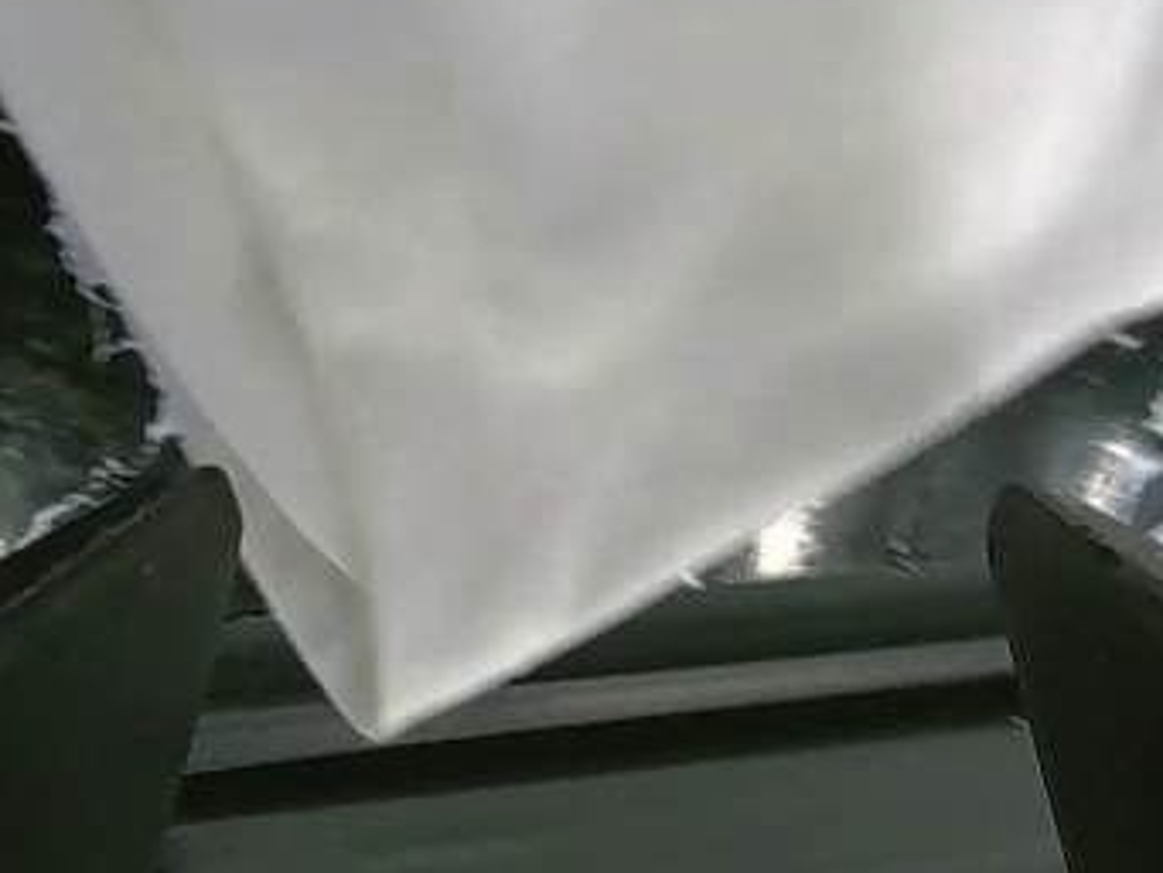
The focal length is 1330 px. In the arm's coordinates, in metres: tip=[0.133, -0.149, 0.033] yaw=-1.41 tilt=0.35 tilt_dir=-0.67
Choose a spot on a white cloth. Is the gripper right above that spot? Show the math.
White cloth: pixel (612, 8)
Where the gripper would land: (556, 367)
Error right in the picture ≈ 0.008 m
Error up in the picture ≈ 0.048 m
Picture right, in the arm's axes = (cos(yaw), sin(yaw)) = (cos(-1.41), sin(-1.41)) = (0.160, -0.987)
Picture up, in the arm's axes = (-sin(yaw), cos(yaw)) = (0.987, 0.160)
Move = error right * picture right + error up * picture up = 0.008 * (0.160, -0.987) + 0.048 * (0.987, 0.160) = (0.049, 0.000) m
Goal = tip + move = (0.133, -0.149) + (0.049, 0.000) = (0.182, -0.149) m
Length of the move = sqrt(0.049^2 + 0.000^2) = 0.049 m
Lined up (within 0.02 m)? 0.049 >= 0.02, so no
